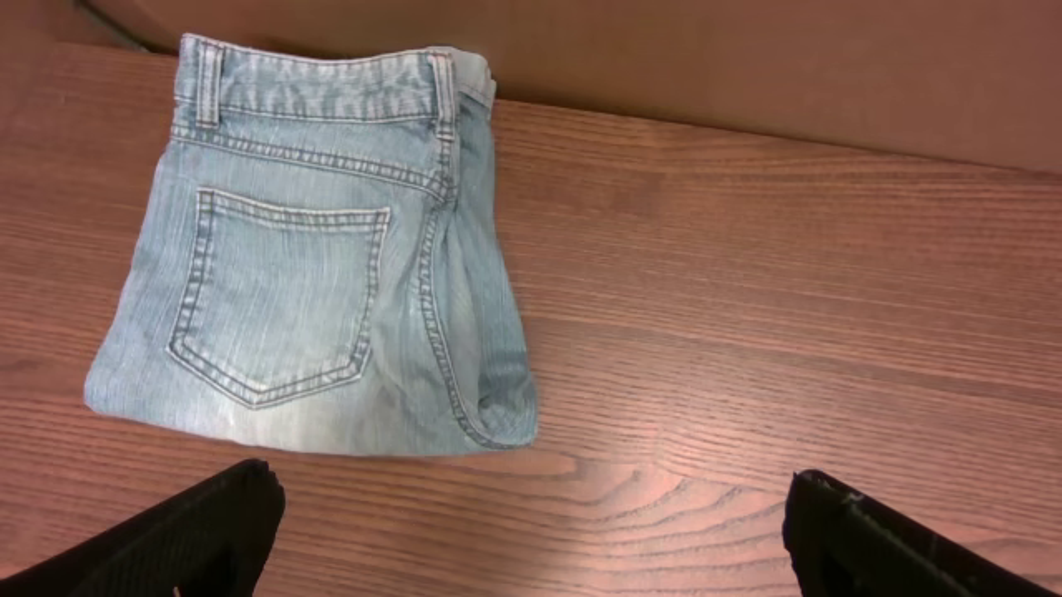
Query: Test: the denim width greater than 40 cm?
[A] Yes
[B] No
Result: B
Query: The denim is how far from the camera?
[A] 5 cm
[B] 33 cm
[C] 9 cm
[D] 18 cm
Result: B
